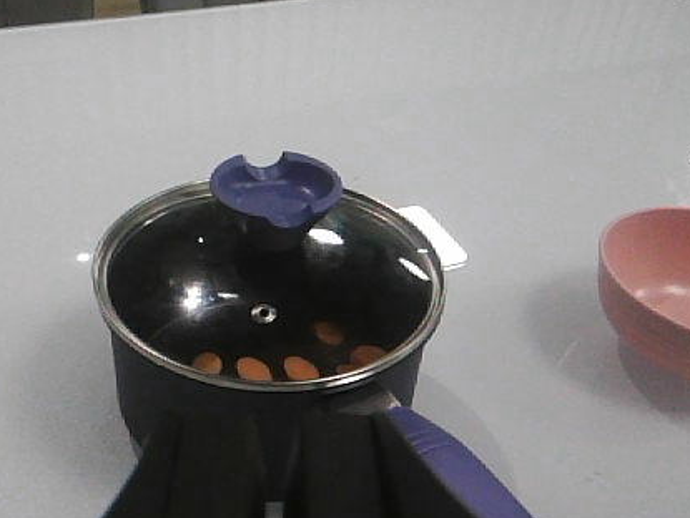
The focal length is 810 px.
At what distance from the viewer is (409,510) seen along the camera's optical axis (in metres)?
0.09

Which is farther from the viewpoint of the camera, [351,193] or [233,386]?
[351,193]

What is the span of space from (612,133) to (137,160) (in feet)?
1.37

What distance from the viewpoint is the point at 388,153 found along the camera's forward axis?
27.18 inches

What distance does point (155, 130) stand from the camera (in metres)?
0.69

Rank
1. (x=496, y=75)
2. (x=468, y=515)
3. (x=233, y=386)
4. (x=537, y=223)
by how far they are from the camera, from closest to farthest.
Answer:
(x=468, y=515), (x=233, y=386), (x=537, y=223), (x=496, y=75)

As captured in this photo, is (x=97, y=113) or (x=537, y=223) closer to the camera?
(x=537, y=223)

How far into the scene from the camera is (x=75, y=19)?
1.20 m

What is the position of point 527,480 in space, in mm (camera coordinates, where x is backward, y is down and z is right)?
(-425, 113, 93)

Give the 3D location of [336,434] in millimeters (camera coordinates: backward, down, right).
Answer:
(-107, 23, -1)

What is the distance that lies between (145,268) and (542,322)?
0.26 m

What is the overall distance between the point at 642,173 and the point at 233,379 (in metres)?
0.48

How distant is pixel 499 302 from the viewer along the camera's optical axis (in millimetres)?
540

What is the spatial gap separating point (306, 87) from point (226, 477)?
71.1 cm

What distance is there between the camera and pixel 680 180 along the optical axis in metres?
0.69

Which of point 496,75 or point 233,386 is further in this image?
point 496,75

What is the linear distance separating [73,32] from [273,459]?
0.63 metres

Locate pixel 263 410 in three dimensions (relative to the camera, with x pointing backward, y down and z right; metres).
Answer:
(-0.343, 0.065, -0.035)

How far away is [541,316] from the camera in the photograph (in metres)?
0.53

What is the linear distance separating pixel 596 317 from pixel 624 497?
141 mm

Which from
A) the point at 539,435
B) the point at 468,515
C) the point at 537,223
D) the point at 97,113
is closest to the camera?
the point at 468,515

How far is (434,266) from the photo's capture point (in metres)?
0.41

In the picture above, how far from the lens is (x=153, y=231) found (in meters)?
0.42
